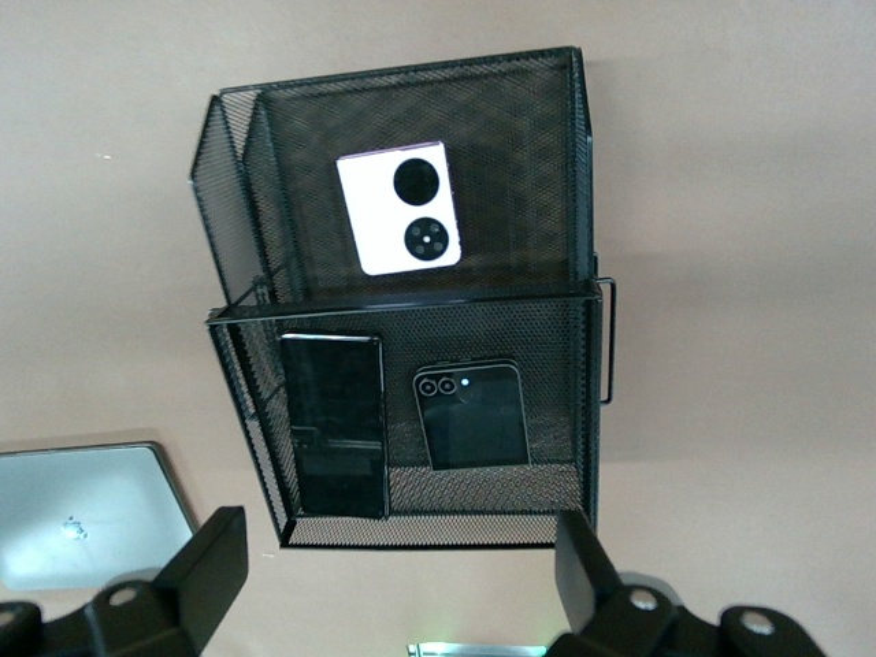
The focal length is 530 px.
From the image, the width of the phone at pixel <333, 372> is estimated at 7cm.
The phone at pixel <333, 372> is at a depth of 36cm.
